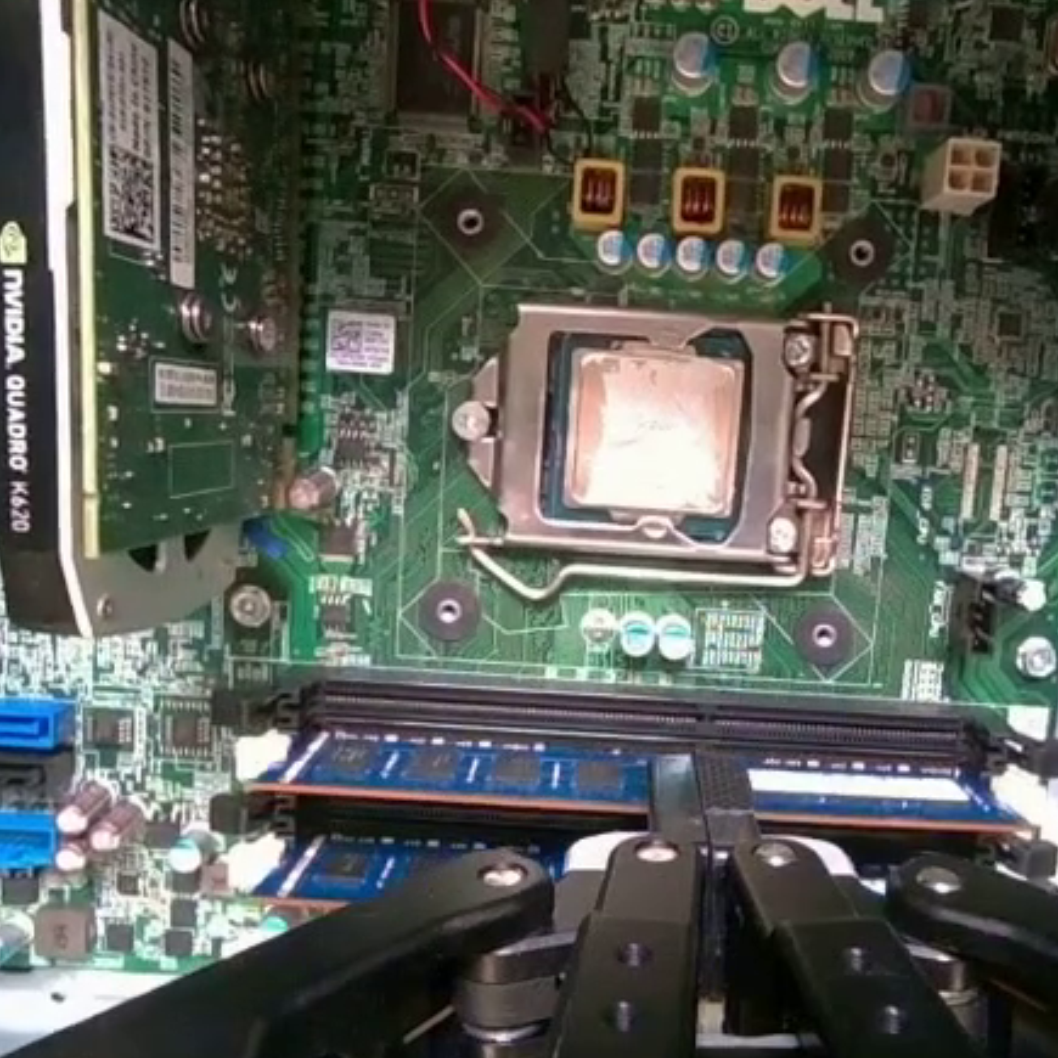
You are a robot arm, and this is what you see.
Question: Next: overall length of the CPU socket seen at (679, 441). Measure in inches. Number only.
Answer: 3

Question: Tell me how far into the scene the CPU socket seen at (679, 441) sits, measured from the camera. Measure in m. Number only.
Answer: 0.18

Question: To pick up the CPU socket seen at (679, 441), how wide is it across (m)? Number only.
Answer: 0.05

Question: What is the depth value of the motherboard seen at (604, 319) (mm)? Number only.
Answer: 181

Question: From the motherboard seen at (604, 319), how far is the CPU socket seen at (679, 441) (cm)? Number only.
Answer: 3

